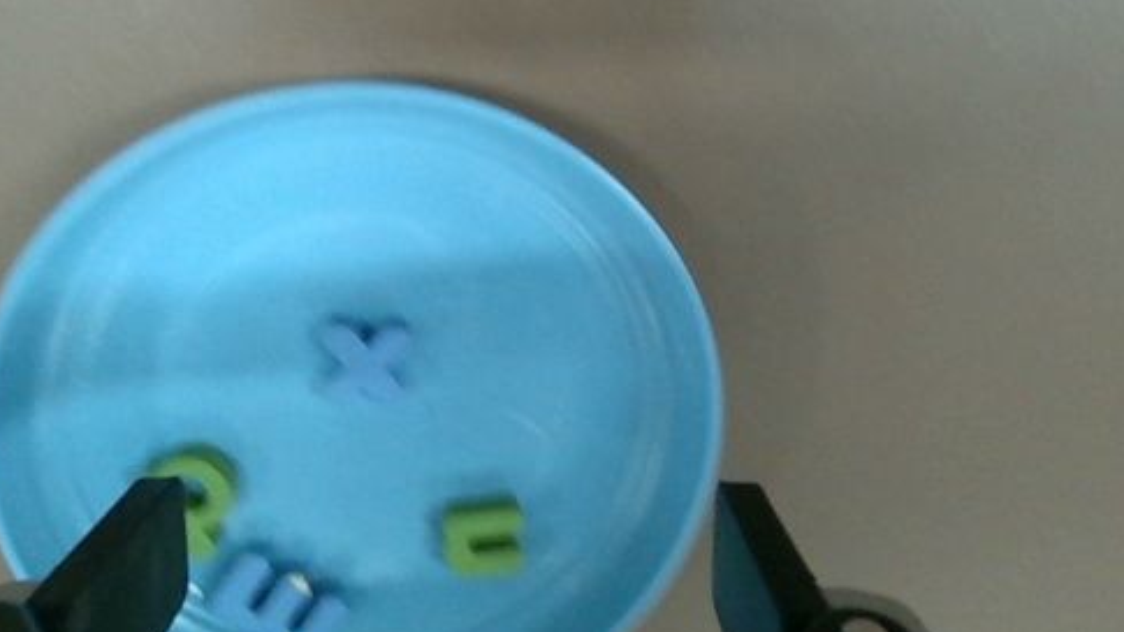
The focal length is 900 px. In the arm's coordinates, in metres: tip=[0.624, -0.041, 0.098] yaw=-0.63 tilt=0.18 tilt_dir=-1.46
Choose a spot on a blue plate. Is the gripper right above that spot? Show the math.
Blue plate: pixel (371, 292)
Where the gripper would land: (427, 333)
Gap right in the picture: about -0.015 m
Gap up in the picture: about 0.014 m
Picture right, in the arm's axes = (cos(yaw), sin(yaw)) = (cos(-0.63), sin(-0.63)) = (0.808, -0.589)
Picture up, in the arm's axes = (-sin(yaw), cos(yaw)) = (0.589, 0.808)
Move = gap right * picture right + gap up * picture up = -0.015 * (0.808, -0.589) + 0.014 * (0.589, 0.808) = (-0.004, 0.020) m
New position = tip + move = (0.624, -0.041) + (-0.004, 0.020) = (0.620, -0.021) m
Length of the move = sqrt((-0.004)^2 + 0.020^2) = 0.02040 m
Lined up (within 0.02 m)? 0.02040 >= 0.02, so no
